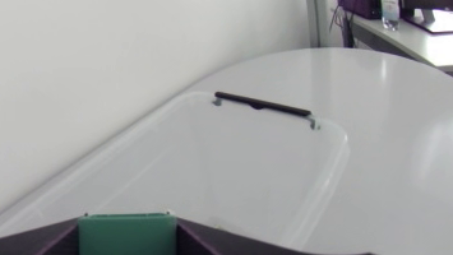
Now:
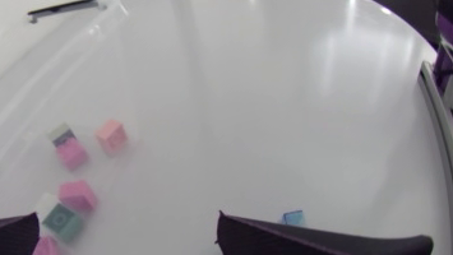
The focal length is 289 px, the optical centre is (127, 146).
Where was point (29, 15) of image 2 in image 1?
[215, 97]
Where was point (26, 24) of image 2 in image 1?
[207, 104]
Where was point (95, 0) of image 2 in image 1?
[309, 114]
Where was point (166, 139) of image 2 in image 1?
out of view
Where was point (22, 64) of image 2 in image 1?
[189, 146]
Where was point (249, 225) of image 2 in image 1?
on the gripper
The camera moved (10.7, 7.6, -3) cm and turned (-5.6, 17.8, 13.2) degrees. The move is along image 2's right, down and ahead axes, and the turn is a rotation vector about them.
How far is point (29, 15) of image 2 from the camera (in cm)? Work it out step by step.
Match in image 1: (215, 97)
Lens distortion: too large to triangulate
Depth by eye ≈ 32.9 cm
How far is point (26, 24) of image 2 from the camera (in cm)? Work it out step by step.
Match in image 1: (207, 104)
Lens distortion: too large to triangulate
Depth by eye ≈ 34.1 cm
